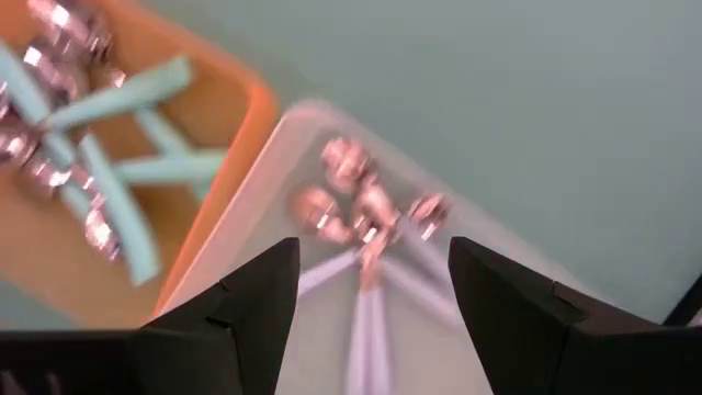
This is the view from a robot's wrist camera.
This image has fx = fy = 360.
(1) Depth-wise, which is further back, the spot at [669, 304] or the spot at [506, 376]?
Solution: Of the spot at [669, 304] and the spot at [506, 376], the one sitting further away is the spot at [669, 304].
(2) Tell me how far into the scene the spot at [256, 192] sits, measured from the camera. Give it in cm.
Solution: The spot at [256, 192] has a depth from the camera of 26.5 cm.
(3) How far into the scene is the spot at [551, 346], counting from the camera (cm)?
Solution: The range from the camera to the spot at [551, 346] is 6.4 cm.
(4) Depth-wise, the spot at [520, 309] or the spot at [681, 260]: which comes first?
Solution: In the comparison between the spot at [520, 309] and the spot at [681, 260], the closer to the camera is the spot at [520, 309].
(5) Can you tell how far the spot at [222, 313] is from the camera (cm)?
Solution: Seen from the camera, the spot at [222, 313] lies at a depth of 6.2 cm.
